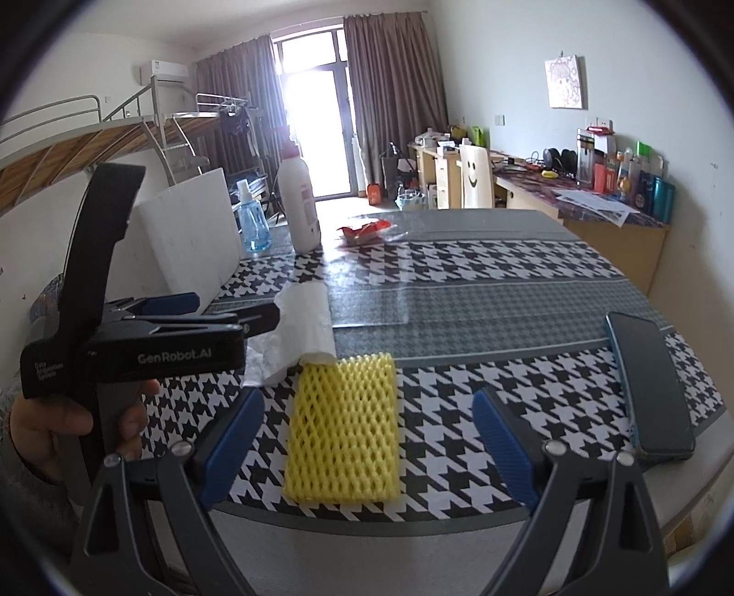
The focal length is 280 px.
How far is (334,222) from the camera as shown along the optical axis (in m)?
0.522

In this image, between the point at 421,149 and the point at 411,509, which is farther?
the point at 421,149

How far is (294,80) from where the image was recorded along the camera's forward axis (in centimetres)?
275.2

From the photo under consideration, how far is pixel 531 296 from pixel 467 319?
0.087 meters

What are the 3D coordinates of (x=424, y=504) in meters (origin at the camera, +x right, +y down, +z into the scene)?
(0.031, 0.105, 0.125)

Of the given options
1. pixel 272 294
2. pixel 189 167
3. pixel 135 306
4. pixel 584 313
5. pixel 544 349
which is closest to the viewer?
pixel 135 306

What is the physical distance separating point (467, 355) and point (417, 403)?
0.060 meters

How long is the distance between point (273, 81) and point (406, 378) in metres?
4.113

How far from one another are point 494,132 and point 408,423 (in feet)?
8.109

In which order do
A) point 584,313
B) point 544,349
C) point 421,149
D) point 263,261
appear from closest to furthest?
point 544,349 < point 584,313 < point 263,261 < point 421,149

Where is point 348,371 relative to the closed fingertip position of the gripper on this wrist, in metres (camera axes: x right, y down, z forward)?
(-0.015, 0.006, 0.072)

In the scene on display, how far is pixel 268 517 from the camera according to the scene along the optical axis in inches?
4.86

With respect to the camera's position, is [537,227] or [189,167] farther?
[189,167]

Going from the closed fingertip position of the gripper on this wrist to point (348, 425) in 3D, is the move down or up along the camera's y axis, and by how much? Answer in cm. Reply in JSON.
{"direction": "down", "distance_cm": 3.4}

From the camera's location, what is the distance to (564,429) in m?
0.142

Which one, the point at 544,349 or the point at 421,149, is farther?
the point at 421,149

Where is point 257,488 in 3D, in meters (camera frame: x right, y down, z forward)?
(-0.069, 0.110, 0.139)

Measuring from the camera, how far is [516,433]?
75 millimetres

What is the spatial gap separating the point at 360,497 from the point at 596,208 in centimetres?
81.6

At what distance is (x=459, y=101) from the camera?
233.3cm

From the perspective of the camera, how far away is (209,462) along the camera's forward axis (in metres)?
0.063

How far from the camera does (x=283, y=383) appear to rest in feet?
0.690

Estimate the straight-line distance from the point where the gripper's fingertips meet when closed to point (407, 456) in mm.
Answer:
60

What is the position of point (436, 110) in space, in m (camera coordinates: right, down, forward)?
(0.890, -2.617, 2.875)

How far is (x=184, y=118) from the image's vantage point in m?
1.562

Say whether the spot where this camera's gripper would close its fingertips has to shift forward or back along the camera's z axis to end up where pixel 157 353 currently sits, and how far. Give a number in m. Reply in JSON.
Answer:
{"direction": "back", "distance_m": 0.035}

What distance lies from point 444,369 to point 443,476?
8.6 cm
